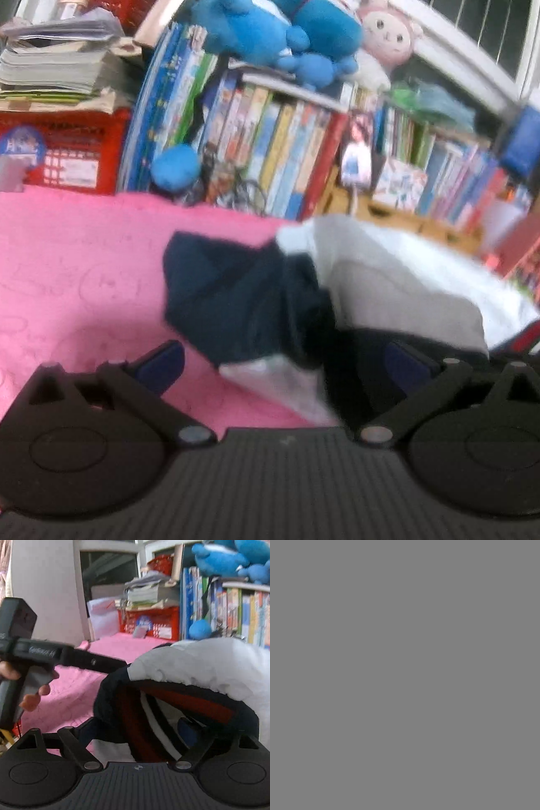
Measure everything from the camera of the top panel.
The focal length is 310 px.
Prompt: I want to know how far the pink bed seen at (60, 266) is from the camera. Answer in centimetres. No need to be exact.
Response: 25 centimetres

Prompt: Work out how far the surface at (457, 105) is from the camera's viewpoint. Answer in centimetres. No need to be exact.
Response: 58 centimetres

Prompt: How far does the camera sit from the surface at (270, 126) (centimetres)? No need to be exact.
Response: 50 centimetres

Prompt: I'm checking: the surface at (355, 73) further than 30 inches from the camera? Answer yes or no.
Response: no

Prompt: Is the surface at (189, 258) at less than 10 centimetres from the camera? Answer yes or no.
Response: no

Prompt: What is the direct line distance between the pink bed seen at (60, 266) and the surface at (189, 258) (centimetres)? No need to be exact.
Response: 13 centimetres

